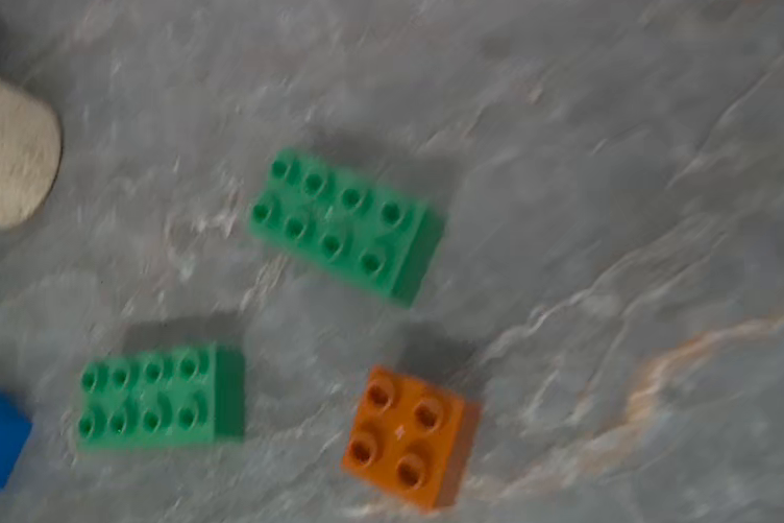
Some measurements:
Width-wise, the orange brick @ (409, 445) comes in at 3.5 cm.
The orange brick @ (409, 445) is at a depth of 20.8 cm.
